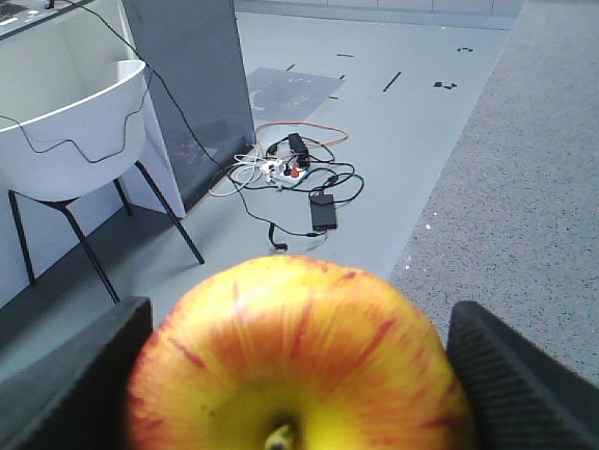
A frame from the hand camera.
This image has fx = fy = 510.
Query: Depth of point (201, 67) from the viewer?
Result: approximately 2058 millimeters
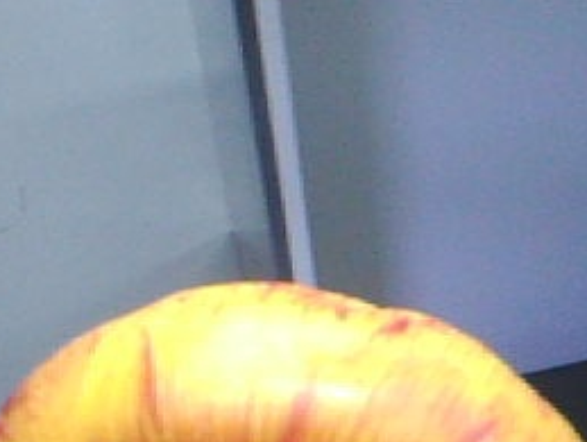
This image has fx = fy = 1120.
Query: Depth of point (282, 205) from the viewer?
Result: approximately 1011 millimeters
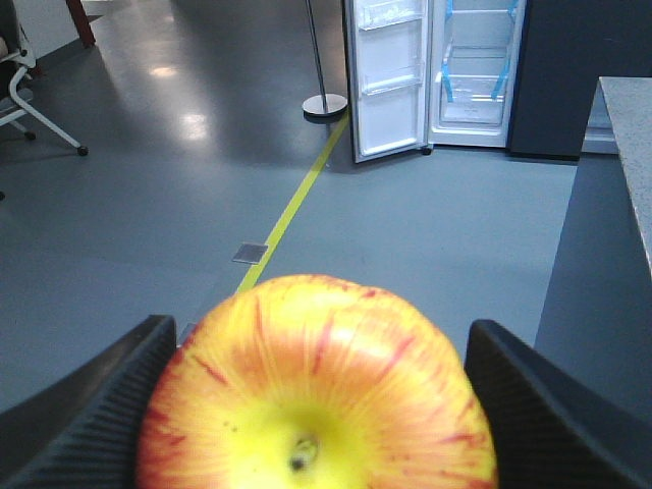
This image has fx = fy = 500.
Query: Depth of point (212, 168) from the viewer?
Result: approximately 2598 millimeters
